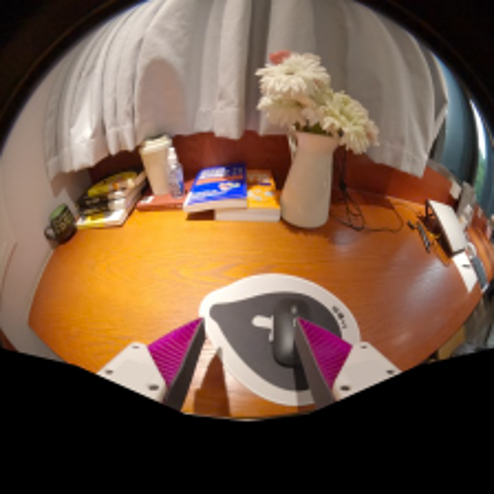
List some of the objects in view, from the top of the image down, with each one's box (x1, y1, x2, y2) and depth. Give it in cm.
- white flower: [320, 93, 379, 154], 22.9 cm
- white flower: [258, 97, 307, 128], 26.6 cm
- white flower: [302, 106, 324, 126], 23.2 cm
- white pitcher vase: [280, 132, 340, 229], 39.4 cm
- white paper cup: [139, 137, 172, 194], 39.4 cm
- clear plastic bottle: [168, 148, 183, 198], 42.5 cm
- black cable: [329, 150, 404, 234], 51.4 cm
- blue book: [183, 163, 247, 212], 45.7 cm
- yellow book: [214, 170, 280, 221], 45.2 cm
- yellow book: [86, 172, 146, 196], 43.1 cm
- red book: [137, 181, 194, 212], 47.4 cm
- yellow book: [75, 194, 141, 229], 42.4 cm
- gray mouse pad: [198, 273, 359, 406], 28.2 cm
- black computer mouse: [271, 298, 311, 366], 25.5 cm

